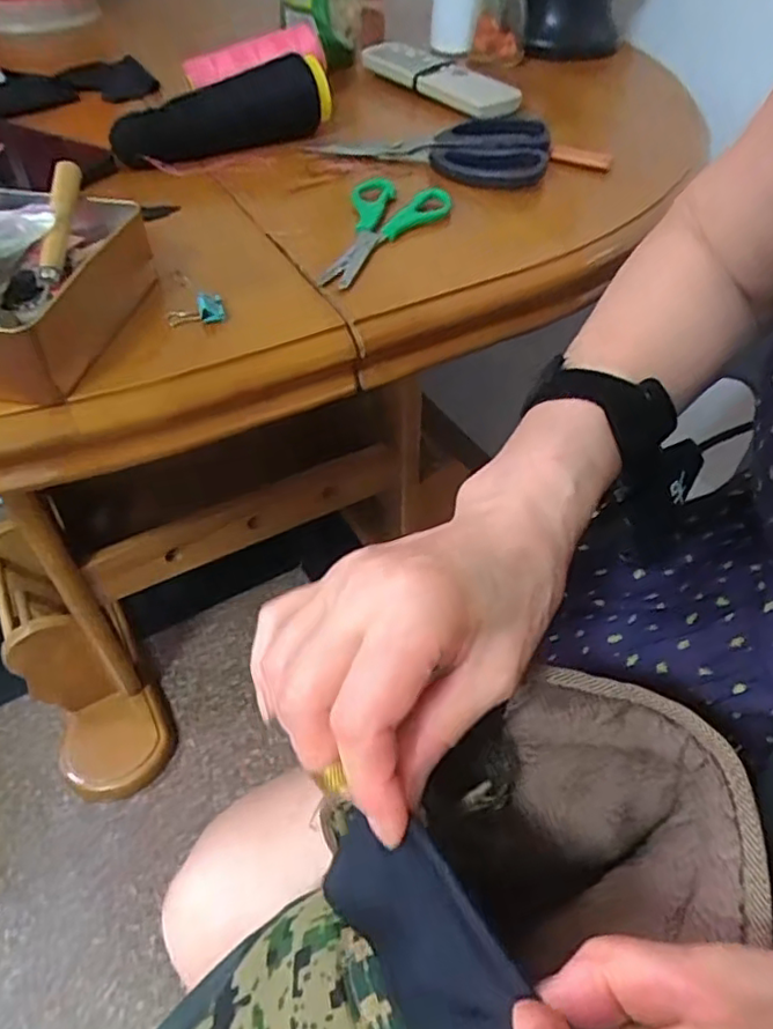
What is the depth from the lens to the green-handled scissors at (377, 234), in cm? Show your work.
Opposite edges: (319, 284), (447, 191)
Actual span across the view ≈ 9.5 cm
Span in the image = √((447 - 319)² + (284 - 191)²) = 158 px
Focal length ≈ 690 px
Distance from the camera = focal length × actual span / span in the image = 690 × 9.5 / 158 = 41.5 cm
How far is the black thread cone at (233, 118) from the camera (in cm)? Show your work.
Opposite edges: (115, 156), (328, 86)
Actual span across the view ≈ 16.3 cm
Span in the image = √((328 - 115)² + (156 - 86)²) = 224 px
Distance from the camera = focal length × actual span / span in the image = 690 × 16.3 / 224 = 50.2 cm
